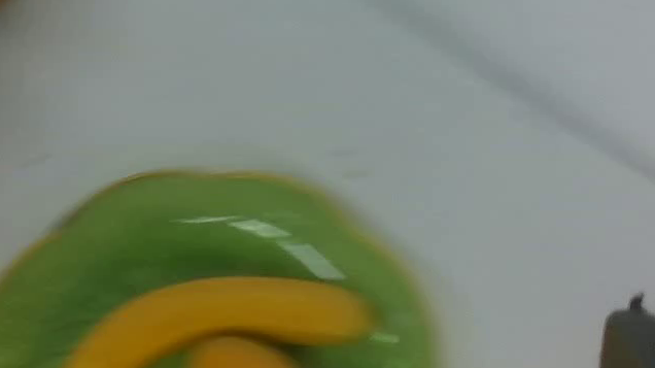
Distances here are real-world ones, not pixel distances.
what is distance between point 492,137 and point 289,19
16.1 cm

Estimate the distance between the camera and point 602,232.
63.0 cm

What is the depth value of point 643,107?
60.3 cm

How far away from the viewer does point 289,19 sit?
63.7 cm

